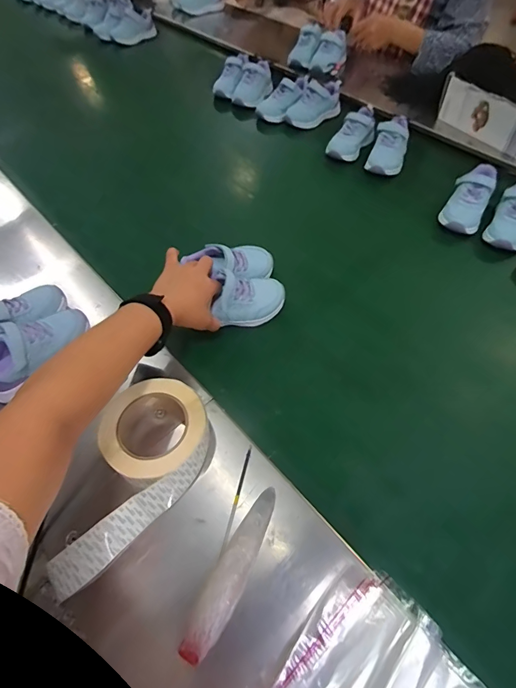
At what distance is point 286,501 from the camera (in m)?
0.434

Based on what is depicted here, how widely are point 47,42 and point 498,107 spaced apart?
4.490ft

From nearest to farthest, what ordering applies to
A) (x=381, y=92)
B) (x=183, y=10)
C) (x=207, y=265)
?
1. (x=207, y=265)
2. (x=381, y=92)
3. (x=183, y=10)

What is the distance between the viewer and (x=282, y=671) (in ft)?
1.123

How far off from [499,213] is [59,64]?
145.5cm

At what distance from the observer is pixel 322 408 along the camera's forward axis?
50.1 centimetres

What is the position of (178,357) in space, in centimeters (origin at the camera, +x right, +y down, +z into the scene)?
(-11.3, 2.0, 55.6)

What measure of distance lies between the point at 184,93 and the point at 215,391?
137.6 cm

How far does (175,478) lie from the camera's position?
0.419 meters

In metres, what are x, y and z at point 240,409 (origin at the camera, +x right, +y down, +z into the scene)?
(-0.024, 0.088, 0.523)

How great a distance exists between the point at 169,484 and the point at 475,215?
668 mm

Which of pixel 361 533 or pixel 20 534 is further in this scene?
pixel 361 533

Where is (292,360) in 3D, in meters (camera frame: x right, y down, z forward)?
(0.047, 0.022, 0.532)

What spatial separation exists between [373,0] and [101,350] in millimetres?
1292

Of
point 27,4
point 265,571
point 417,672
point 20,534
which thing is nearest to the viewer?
point 20,534

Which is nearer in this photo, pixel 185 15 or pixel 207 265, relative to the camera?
pixel 207 265

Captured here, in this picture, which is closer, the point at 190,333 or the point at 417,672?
the point at 417,672

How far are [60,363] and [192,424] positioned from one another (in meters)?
0.156

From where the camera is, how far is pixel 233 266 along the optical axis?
1.913 ft

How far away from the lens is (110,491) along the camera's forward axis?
486mm

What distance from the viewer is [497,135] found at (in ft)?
2.630

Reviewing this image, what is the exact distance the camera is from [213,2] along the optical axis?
1.361 m

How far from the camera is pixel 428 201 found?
770mm
